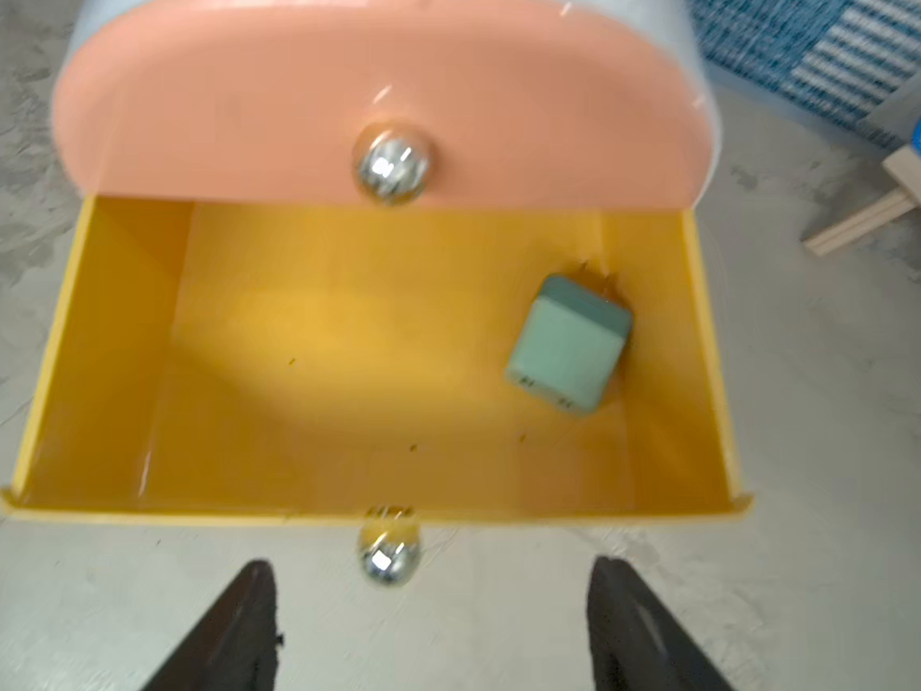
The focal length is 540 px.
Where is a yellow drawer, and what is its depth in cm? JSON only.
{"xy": [272, 376], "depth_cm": 24.4}
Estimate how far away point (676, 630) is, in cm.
7.6
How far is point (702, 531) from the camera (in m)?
0.328
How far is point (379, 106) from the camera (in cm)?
14.5
